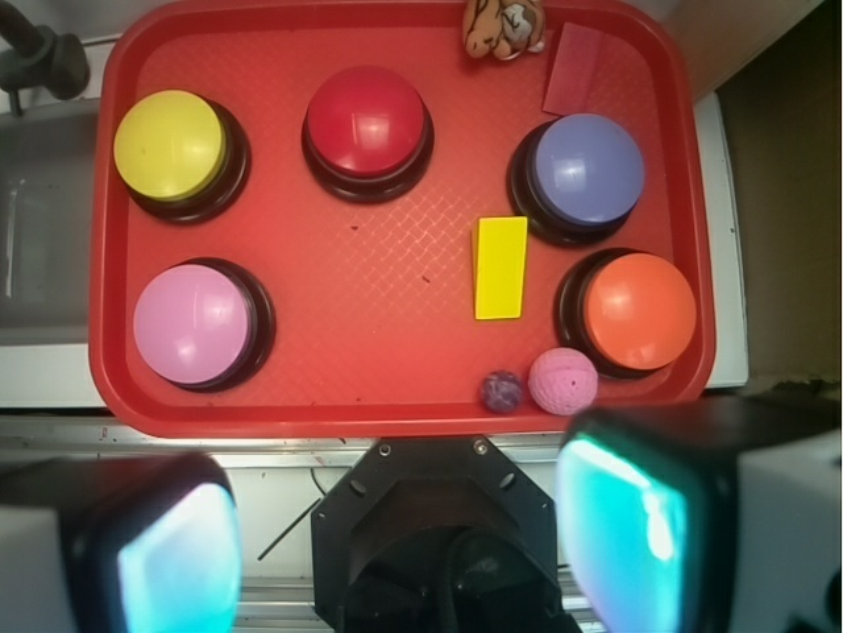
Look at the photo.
Query: How wide does the hand have to open to take the purple marble in cm?
Result: It's about 2.5 cm across.
Query: What's the camera depth reading for the small pink ball in cm?
Result: The camera is 24.8 cm from the small pink ball.
Query: If I'm looking through this camera, how far away is the purple marble in cm?
Result: 26.1 cm or so.
Query: Estimate the camera's range to the pink button. [cm]
Result: 24.5 cm from the camera.
